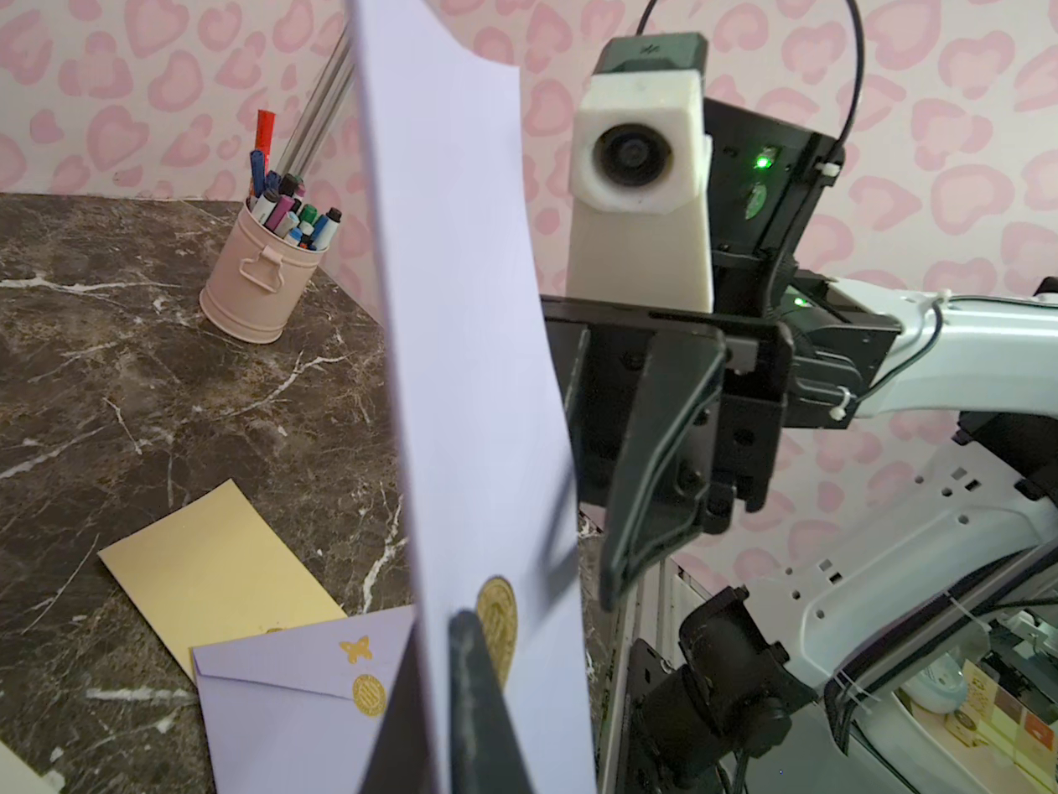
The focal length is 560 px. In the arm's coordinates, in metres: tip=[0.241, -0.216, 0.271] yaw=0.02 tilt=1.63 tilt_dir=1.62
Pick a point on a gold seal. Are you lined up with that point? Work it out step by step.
Gold seal: at (495, 603)
Spot straight below the gripper: below the image
Offset right in the image ~ 0.003 m
Offset up in the image ~ 0.002 m
Image right, in the arm's axes = (cos(yaw), sin(yaw)) = (cos(0.02), sin(0.02)) = (1.000, 0.020)
Image up, in the arm's axes = (-sin(yaw), cos(yaw)) = (-0.020, 1.000)
Move = offset right * image right + offset up * image up = 0.003 * (1.000, 0.020) + 0.002 * (-0.020, 1.000) = (0.003, 0.002) m
Goal = tip + move = (0.241, -0.216) + (0.003, 0.002) = (0.244, -0.214) m
Distance to move = sqrt(0.003**2 + 0.002**2) = 0.004 m
Lined up (within 0.02 m)? 0.004 < 0.02, so yes
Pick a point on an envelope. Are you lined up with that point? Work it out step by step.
Envelope: at (293, 690)
Spot straight below the gripper: below the image
Offset right in the image ~ 0.056 m
Offset up in the image ~ 0.166 m
Image right, in the arm's axes = (cos(yaw), sin(yaw)) = (cos(0.02), sin(0.02)) = (1.000, 0.020)
Image up, in the arm's axes = (-sin(yaw), cos(yaw)) = (-0.020, 1.000)
Move = offset right * image right + offset up * image up = 0.056 * (1.000, 0.020) + 0.166 * (-0.020, 1.000) = (0.053, 0.167) m
Goal = tip + move = (0.241, -0.216) + (0.053, 0.167) = (0.294, -0.049) m
Distance to move = sqrt(0.053**2 + 0.167**2) = 0.175 m
Lined up (within 0.02 m)? 0.175 >= 0.02, so no
